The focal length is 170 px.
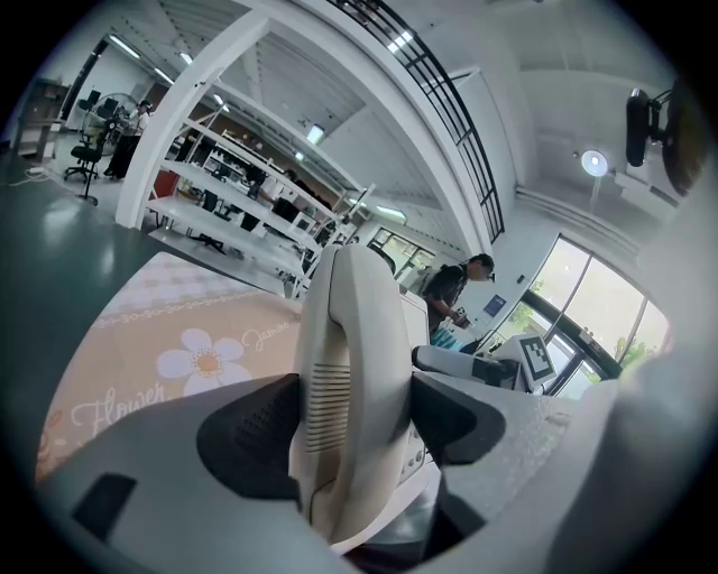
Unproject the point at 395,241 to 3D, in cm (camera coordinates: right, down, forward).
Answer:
(125.7, -157.8, 548.1)

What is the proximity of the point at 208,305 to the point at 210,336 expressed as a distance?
0.100 meters

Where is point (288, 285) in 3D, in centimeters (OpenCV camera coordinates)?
(-105.6, -5.1, 249.0)

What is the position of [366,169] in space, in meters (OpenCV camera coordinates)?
(0.187, -2.646, 3.312)

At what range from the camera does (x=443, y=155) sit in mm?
1605

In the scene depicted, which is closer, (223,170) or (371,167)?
(223,170)

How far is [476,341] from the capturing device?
2806 mm

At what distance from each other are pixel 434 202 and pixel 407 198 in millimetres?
711

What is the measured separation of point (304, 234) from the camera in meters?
2.066

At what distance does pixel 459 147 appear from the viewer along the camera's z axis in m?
1.803

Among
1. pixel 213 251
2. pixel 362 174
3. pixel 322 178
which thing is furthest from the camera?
pixel 322 178

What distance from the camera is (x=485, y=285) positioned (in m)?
3.166

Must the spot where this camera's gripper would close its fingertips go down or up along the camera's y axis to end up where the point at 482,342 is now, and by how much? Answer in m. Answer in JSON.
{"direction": "down", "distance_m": 1.012}

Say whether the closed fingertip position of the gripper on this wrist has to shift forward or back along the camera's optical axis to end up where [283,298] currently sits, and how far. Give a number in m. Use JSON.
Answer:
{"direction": "forward", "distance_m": 0.481}

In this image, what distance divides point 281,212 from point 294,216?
198 millimetres

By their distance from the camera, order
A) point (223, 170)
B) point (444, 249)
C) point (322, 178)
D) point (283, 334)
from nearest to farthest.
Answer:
point (283, 334)
point (223, 170)
point (444, 249)
point (322, 178)

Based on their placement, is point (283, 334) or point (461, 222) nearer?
point (283, 334)

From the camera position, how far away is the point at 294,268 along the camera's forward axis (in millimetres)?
1923

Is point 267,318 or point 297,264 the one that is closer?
point 267,318

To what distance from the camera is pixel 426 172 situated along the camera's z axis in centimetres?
176.3

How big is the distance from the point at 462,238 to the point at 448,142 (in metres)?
1.601

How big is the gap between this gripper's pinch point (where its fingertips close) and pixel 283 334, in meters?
0.408

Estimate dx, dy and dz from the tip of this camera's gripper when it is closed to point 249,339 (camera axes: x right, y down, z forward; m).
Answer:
(-0.265, 0.067, 0.245)

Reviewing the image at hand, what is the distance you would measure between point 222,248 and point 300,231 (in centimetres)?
125.7

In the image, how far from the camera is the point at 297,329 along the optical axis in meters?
0.510

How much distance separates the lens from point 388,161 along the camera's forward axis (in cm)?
253.7

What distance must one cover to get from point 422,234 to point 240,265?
4.585 metres
